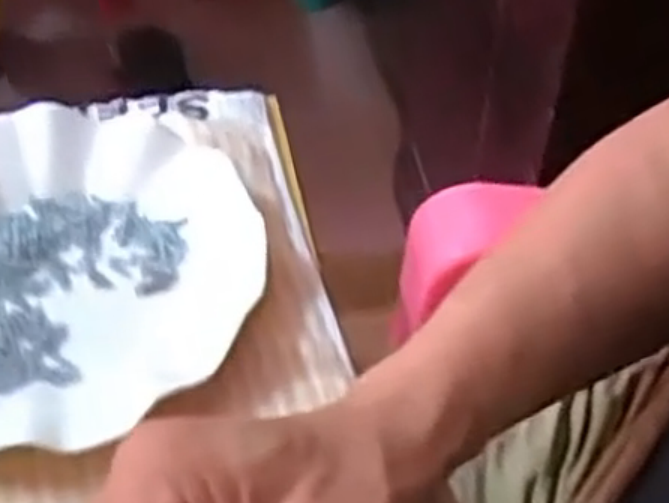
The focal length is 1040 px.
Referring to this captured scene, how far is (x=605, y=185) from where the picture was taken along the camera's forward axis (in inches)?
15.60

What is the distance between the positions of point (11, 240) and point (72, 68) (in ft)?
3.397

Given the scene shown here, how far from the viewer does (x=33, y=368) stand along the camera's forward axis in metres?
0.413

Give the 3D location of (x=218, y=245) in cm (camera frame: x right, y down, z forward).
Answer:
(-5.0, -0.2, 44.5)

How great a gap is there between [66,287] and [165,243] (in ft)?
0.151

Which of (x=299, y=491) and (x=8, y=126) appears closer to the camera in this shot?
(x=299, y=491)

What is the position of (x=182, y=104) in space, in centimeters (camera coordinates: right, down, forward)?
(-7.8, -7.5, 53.8)

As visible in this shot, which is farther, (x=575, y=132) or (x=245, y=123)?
(x=575, y=132)

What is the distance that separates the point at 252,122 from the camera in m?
0.522

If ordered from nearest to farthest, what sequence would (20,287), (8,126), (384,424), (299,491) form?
(299,491)
(384,424)
(20,287)
(8,126)

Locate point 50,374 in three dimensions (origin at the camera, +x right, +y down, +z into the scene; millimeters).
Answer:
(-113, 49, 411)

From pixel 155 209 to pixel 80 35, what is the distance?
1.011 meters

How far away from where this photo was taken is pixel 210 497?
262mm

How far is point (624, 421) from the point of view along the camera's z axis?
40.3 cm

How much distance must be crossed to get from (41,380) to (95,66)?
1104mm

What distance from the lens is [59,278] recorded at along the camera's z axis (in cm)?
44.5

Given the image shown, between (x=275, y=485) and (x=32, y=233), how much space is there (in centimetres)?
23.1

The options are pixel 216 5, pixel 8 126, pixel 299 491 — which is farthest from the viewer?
pixel 216 5

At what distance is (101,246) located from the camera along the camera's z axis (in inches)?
17.98

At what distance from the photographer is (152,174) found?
18.71 inches

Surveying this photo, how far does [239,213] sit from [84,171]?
3.17 inches

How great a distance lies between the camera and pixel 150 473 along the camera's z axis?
26.1 cm

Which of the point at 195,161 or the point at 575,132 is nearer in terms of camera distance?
the point at 195,161
